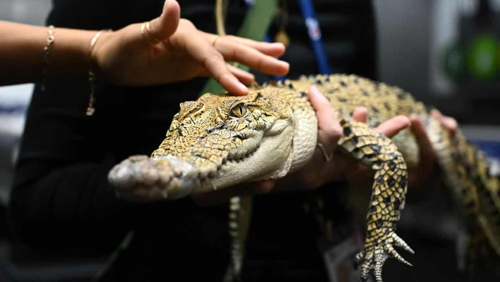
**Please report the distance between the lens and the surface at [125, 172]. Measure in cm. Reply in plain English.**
38.8 cm, roughly.

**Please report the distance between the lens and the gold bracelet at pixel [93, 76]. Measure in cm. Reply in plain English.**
54.9 cm, roughly.

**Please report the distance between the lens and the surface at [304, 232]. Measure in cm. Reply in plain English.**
78.0 cm, roughly.

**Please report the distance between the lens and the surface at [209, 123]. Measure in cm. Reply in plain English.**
47.8 cm, roughly.

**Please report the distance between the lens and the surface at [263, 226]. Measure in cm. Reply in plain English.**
78.3 cm, roughly.

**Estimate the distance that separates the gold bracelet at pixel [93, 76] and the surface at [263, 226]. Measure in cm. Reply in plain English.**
About 33.4 cm.

